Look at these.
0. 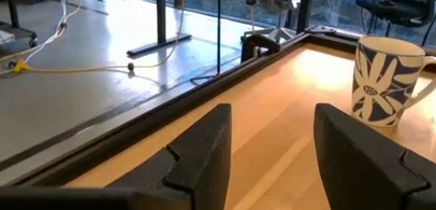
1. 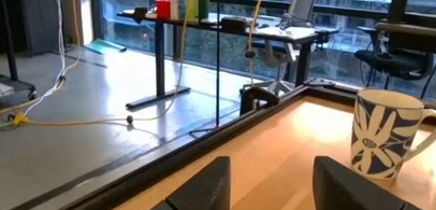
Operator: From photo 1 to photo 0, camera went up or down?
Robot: down
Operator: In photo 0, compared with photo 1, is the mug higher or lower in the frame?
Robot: higher
